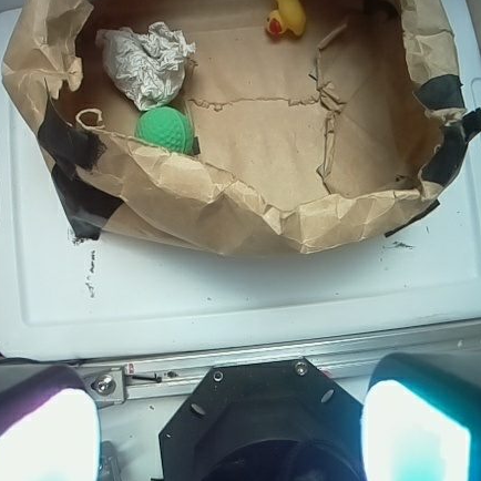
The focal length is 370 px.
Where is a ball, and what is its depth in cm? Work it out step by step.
Pixel: (163, 128)
Edge pixels: (138, 118), (193, 136)
Apparent size = √((193 - 138)² + (136 - 118)²) = 58 px
Physical size ≈ 3.9 cm
Distance from the camera = focal length · physical size / apparent size = 370 · 3.9 / 58 = 24.9 cm
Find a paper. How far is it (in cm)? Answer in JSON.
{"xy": [146, 62], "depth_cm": 24.9}
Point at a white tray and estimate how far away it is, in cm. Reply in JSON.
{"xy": [245, 297], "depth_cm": 28.6}
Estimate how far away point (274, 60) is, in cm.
28.9
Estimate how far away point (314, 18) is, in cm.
28.4
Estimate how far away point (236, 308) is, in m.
0.285
